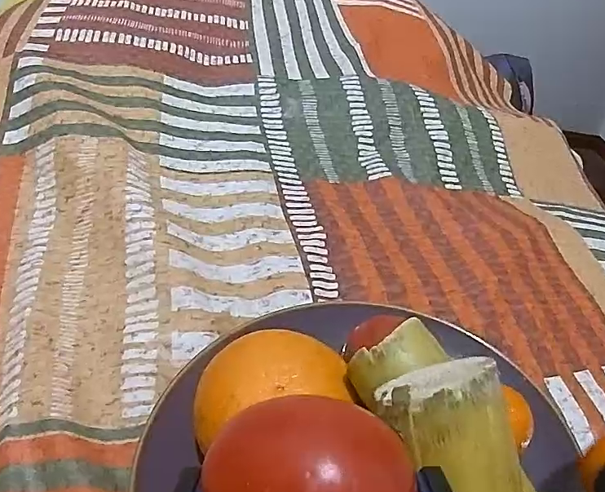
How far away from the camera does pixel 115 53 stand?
36.9 centimetres

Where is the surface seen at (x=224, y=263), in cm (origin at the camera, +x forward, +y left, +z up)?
(27.0, 4.2, -0.9)

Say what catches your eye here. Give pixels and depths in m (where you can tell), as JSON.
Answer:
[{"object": "large orange", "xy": [270, 385]}, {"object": "plate", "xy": [160, 471], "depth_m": 0.169}, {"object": "striped patchwork cloth", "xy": [70, 234], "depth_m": 0.260}]

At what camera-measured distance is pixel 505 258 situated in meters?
0.301

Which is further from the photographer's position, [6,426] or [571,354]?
[571,354]

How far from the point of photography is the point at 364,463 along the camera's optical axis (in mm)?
91

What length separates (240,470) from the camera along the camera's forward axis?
0.089 metres

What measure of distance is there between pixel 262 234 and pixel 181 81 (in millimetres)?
179

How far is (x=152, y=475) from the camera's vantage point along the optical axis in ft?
0.547

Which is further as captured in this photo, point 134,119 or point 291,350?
point 134,119

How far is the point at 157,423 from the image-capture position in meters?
0.182

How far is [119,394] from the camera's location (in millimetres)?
199

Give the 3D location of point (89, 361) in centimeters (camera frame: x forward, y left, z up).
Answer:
(20.7, 9.6, -4.8)

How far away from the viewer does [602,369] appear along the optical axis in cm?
24.7

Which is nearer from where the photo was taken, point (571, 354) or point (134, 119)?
point (571, 354)

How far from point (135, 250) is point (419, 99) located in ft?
0.940

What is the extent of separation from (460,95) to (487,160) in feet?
0.396

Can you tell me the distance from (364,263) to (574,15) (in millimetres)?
1734
